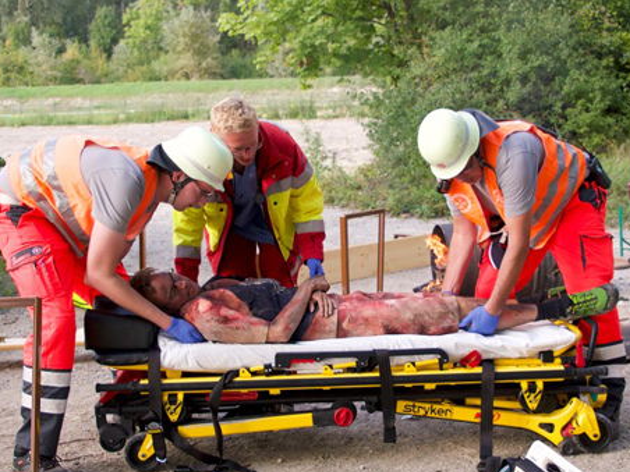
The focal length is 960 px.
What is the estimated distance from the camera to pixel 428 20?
16772mm

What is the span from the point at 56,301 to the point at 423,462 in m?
1.96

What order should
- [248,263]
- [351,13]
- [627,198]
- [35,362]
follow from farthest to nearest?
[351,13], [627,198], [248,263], [35,362]

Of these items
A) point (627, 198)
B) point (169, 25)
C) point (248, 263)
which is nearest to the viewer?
point (248, 263)

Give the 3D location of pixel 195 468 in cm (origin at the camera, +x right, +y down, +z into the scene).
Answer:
(-59, 115, 472)

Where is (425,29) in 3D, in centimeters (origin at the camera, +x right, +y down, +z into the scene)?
(190, -353, 1664)

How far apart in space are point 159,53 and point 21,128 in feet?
60.4

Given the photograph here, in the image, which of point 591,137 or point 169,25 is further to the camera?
point 169,25

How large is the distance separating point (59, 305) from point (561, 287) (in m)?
2.75

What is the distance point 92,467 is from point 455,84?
36.8 feet

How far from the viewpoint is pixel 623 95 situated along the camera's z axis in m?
15.7

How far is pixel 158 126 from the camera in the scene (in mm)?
26944

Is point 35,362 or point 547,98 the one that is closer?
point 35,362

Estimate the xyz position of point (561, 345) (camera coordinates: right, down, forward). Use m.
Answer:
(1.22, 0.54, 4.73)

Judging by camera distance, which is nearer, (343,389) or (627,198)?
(343,389)

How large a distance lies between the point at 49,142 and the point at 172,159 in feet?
2.30

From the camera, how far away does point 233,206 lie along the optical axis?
574cm

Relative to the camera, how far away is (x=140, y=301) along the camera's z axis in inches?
177

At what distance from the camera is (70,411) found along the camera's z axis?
574 centimetres

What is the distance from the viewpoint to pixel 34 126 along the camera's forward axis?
29095mm

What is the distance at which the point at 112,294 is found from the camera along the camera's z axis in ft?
14.4

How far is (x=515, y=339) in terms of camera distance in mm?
4728

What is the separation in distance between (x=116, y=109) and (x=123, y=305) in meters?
28.3
